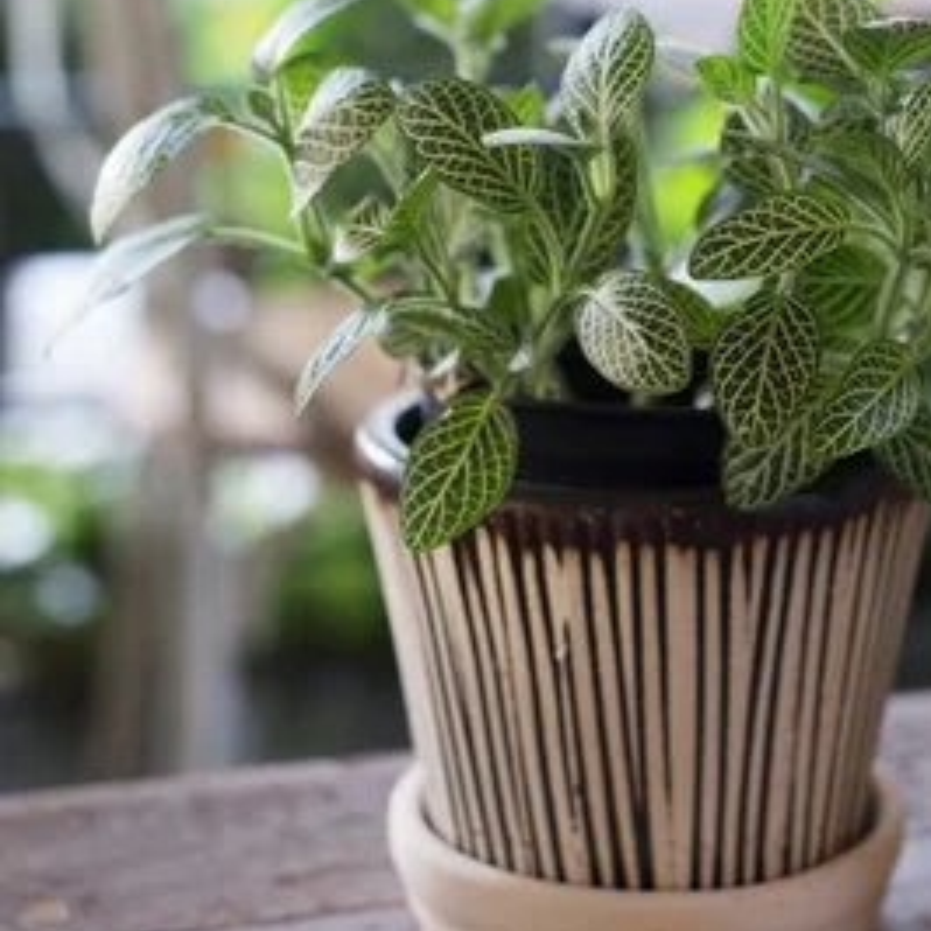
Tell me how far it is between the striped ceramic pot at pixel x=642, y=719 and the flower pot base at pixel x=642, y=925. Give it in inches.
I'd say 1.9 inches.

